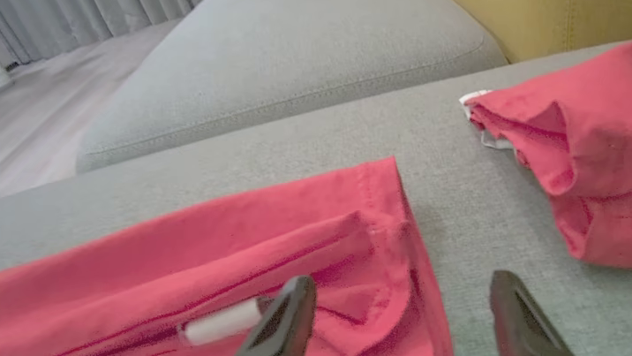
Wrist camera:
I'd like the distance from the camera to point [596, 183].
around 0.12 meters
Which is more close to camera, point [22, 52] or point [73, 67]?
point [73, 67]
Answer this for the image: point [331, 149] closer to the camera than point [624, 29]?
yep
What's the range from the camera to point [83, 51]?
around 3.35 meters
